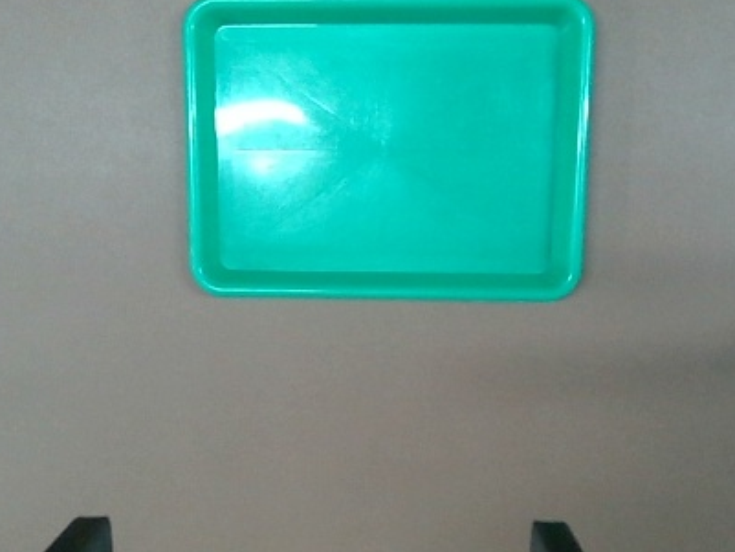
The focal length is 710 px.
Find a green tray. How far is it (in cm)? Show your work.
Position in the image: (391, 142)
Endpoints: (191, 146), (587, 146)
Size in the image = 587 - 191 = 396 px
Real size: about 33.6 cm
Distance = focal length * real size / size in the image = 710 * 33.6 / 396 = 60.2 cm
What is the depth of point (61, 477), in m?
0.69
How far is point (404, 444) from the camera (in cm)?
66.4
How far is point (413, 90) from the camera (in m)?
0.61
